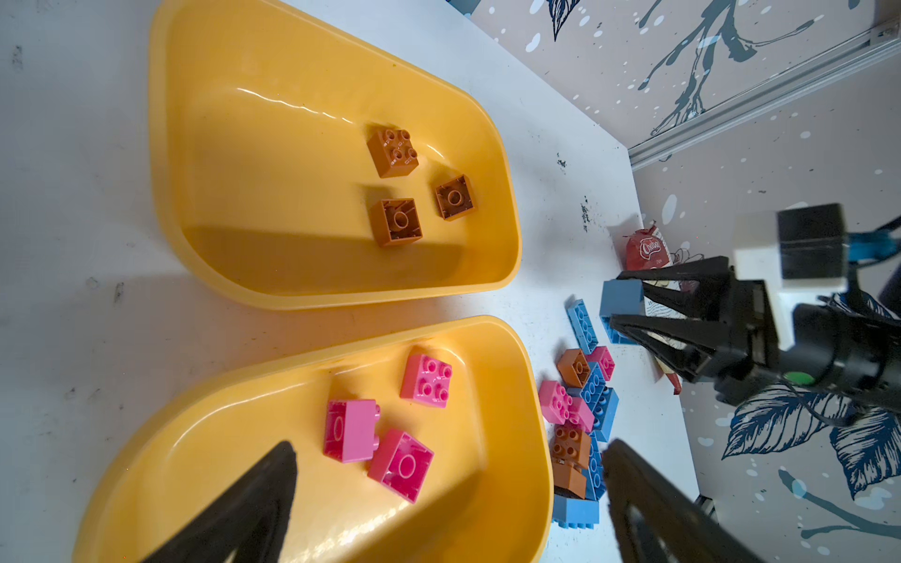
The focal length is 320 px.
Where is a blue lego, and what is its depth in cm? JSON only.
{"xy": [624, 292], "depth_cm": 28.9}
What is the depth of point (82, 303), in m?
0.151
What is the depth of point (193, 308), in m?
0.178
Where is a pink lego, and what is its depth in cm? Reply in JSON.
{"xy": [401, 460], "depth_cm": 21.0}
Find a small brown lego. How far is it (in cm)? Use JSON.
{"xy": [392, 151], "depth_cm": 26.3}
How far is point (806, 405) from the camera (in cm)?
55.1
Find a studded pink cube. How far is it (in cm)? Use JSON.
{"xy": [427, 376], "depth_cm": 24.2}
